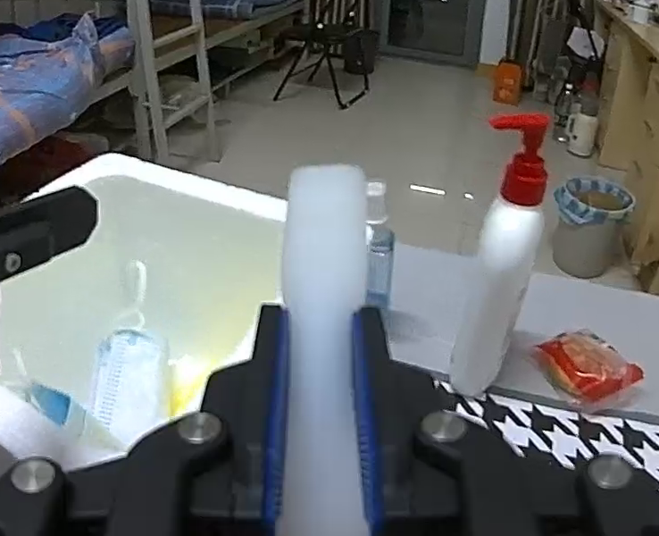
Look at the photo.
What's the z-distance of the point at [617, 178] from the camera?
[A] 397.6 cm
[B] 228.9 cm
B
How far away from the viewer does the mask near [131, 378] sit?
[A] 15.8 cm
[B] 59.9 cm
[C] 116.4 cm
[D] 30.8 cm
D
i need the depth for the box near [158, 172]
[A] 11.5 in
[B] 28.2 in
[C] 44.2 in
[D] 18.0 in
A
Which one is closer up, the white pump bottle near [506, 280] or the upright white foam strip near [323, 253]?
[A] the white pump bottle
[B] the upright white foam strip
B
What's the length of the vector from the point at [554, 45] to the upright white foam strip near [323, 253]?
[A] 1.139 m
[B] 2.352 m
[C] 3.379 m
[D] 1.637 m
C
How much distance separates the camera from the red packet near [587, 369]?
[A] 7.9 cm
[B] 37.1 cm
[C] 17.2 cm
B
